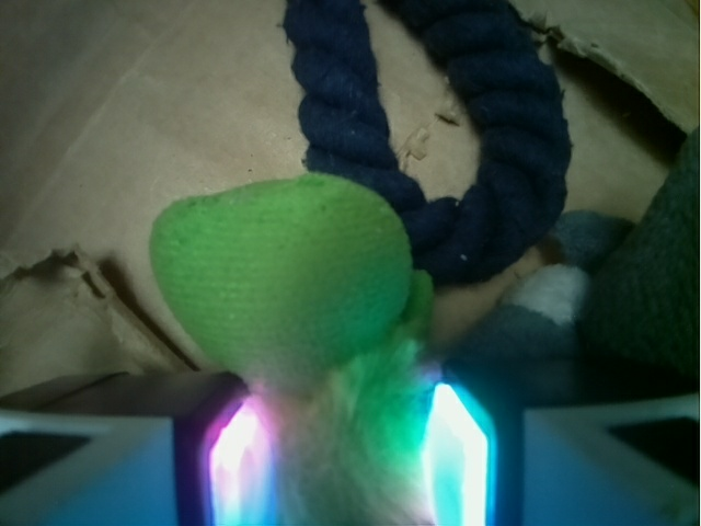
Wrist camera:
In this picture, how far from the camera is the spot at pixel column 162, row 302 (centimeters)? 8
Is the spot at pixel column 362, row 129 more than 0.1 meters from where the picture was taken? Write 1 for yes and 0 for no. 0
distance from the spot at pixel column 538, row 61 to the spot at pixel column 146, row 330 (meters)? 0.10
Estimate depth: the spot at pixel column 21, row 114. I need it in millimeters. 76
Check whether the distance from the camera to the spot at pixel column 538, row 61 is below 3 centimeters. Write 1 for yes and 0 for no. 0
